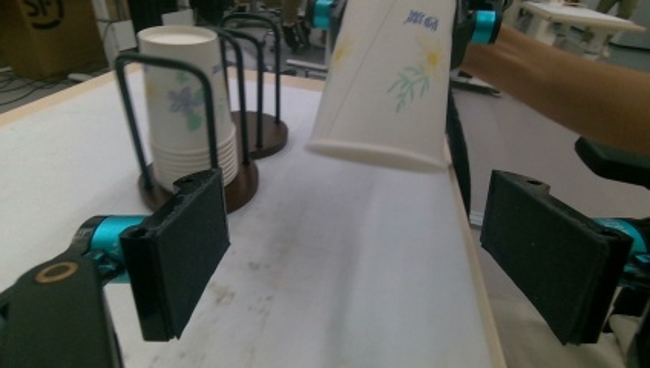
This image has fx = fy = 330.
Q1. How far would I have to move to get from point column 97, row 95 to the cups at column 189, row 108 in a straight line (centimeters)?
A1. Around 31.7 cm, point to point.

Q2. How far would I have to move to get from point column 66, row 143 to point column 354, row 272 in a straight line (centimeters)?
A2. Around 33.8 cm, point to point.

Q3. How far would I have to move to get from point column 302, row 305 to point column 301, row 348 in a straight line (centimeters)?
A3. Around 2.9 cm, point to point.

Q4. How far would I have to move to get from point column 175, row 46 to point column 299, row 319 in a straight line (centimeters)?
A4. Around 19.9 cm, point to point.

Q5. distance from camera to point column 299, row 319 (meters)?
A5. 0.213 m from the camera.

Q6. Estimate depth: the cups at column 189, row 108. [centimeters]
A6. 24.6 cm from the camera.

